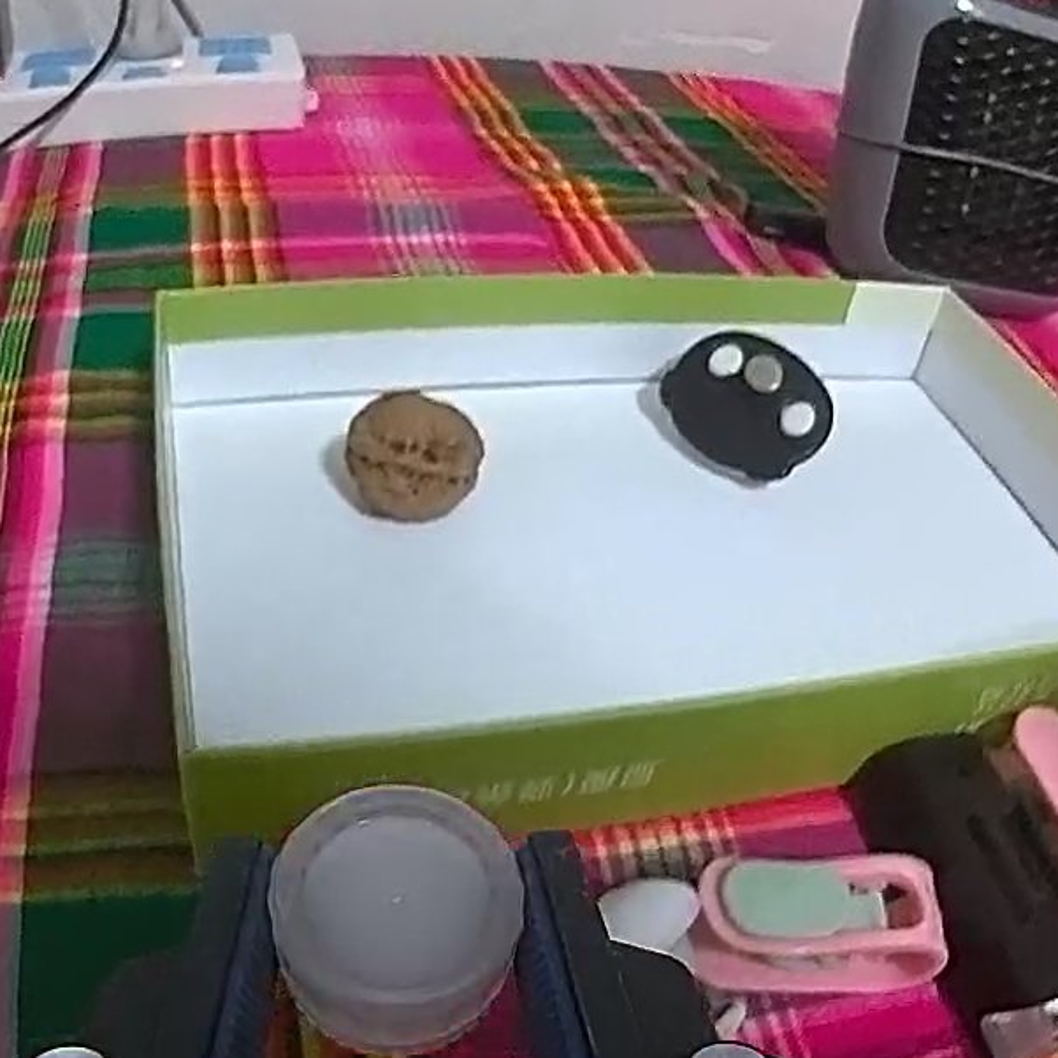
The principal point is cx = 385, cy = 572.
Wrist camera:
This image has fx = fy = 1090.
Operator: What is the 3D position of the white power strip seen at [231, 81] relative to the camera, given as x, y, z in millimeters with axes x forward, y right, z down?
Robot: (421, -68, -216)
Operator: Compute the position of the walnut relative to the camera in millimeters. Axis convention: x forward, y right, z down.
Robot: (238, 3, -30)
